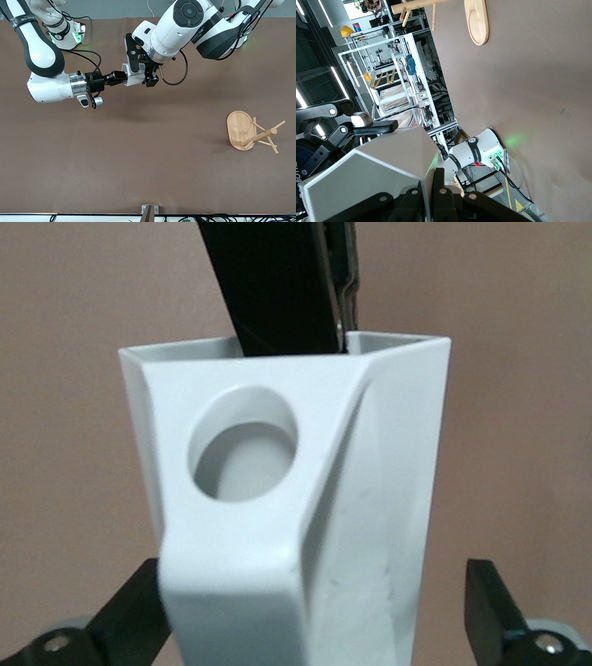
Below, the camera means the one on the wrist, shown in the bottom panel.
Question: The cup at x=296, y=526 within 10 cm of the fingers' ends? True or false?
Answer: true

